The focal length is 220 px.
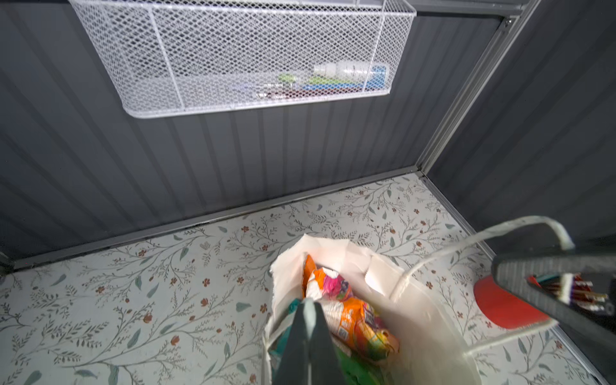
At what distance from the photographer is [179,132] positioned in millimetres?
426

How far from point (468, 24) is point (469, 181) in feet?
1.340

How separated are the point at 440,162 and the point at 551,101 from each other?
1.032 feet

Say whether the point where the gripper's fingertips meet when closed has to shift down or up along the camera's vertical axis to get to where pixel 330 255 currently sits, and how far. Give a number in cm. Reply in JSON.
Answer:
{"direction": "down", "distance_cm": 2.3}

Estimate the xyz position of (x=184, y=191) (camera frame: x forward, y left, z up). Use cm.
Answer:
(53.2, 30.4, 0.3)

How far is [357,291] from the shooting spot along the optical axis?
281 mm

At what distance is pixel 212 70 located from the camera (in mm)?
267

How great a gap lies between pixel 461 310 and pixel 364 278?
0.404 metres

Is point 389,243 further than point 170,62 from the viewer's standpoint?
Yes

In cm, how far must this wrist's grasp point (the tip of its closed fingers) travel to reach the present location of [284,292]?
16.4

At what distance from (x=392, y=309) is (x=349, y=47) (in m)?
0.339

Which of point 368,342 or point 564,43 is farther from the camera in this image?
point 564,43

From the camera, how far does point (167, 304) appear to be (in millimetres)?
451

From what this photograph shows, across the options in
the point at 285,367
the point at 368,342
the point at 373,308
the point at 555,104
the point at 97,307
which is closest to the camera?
the point at 285,367

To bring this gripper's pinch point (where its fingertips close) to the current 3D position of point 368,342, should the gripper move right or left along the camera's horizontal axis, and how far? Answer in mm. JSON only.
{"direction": "right", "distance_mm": 67}

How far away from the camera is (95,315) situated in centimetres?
42.9

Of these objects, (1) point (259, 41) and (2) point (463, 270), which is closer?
(1) point (259, 41)

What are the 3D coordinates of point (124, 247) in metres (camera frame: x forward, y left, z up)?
(0.515, 0.438, -0.122)

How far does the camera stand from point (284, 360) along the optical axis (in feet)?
0.211

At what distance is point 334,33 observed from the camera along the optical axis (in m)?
0.304

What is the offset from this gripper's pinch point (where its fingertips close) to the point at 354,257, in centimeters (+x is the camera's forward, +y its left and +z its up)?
(16.9, -5.6, -2.3)

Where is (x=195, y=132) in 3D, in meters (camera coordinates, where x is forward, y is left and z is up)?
(0.438, 0.230, 0.114)

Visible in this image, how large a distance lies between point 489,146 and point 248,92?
0.673 meters

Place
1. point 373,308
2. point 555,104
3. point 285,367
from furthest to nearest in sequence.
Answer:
point 555,104 → point 373,308 → point 285,367

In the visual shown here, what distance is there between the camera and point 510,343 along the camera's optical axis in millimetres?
466

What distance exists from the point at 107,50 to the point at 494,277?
0.373 metres

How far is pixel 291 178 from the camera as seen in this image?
0.639m
